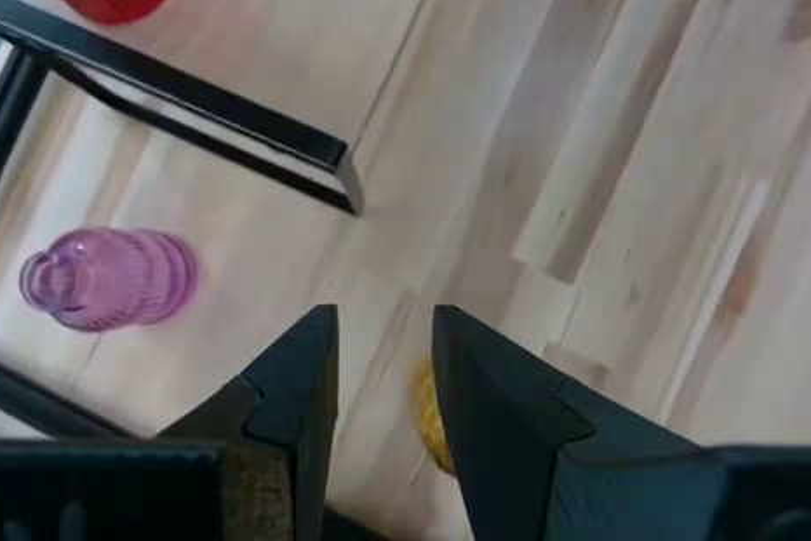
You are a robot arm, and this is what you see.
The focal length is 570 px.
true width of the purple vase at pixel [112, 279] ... 6 cm
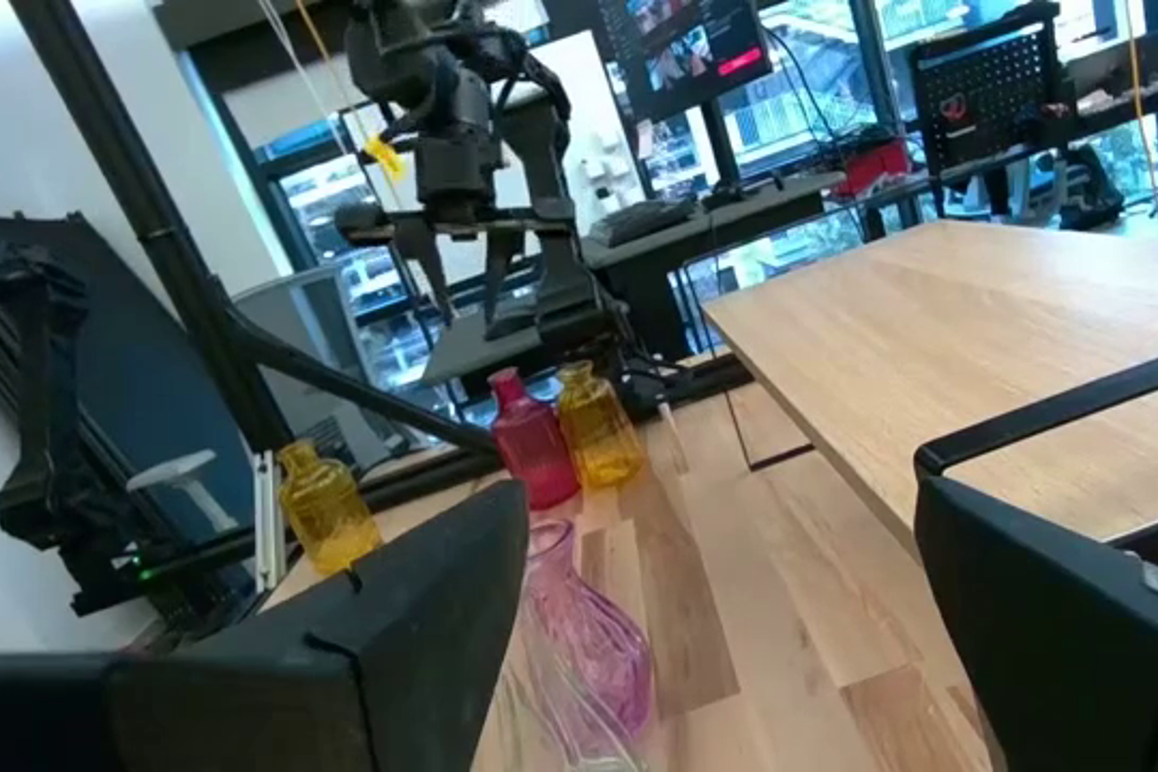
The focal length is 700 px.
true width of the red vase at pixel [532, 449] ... 6 cm
